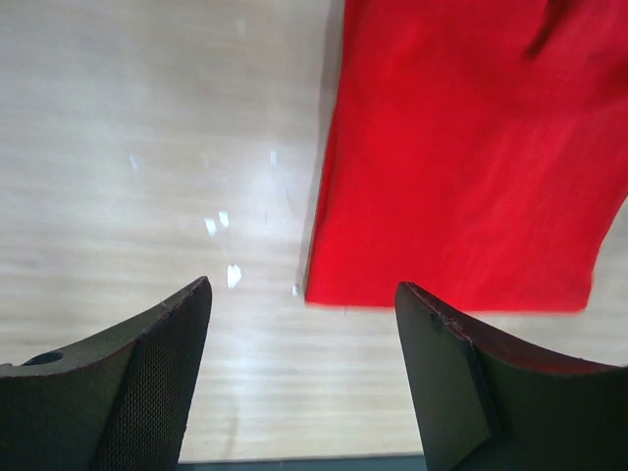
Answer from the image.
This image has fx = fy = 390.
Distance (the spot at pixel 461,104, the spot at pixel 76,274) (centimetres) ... 26.7
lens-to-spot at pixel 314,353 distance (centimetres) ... 32.2
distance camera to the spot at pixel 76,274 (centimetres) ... 25.2
